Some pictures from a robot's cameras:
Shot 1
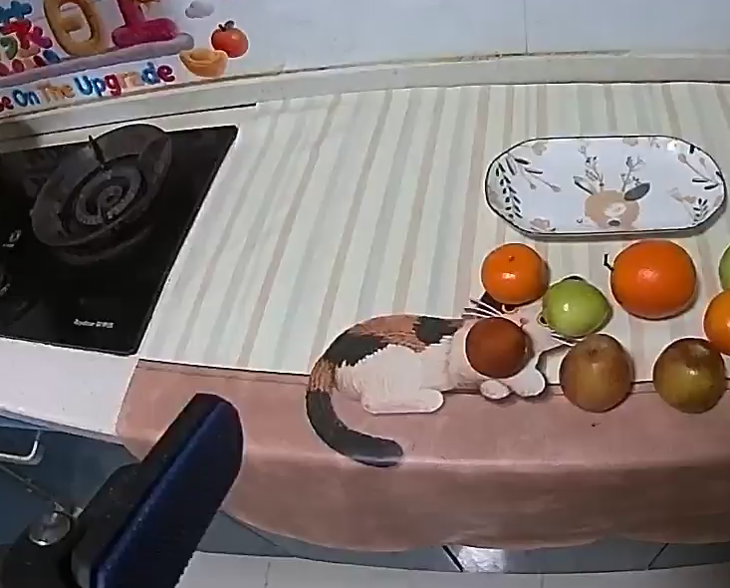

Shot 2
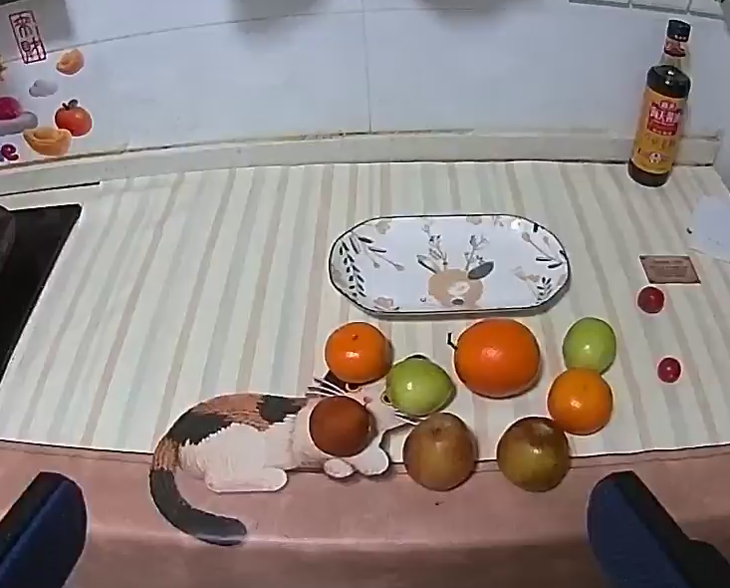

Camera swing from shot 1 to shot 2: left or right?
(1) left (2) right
(2)
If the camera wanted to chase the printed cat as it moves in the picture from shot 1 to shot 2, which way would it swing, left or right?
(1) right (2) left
(2)
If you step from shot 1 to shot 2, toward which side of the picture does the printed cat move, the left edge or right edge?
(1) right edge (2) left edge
(2)
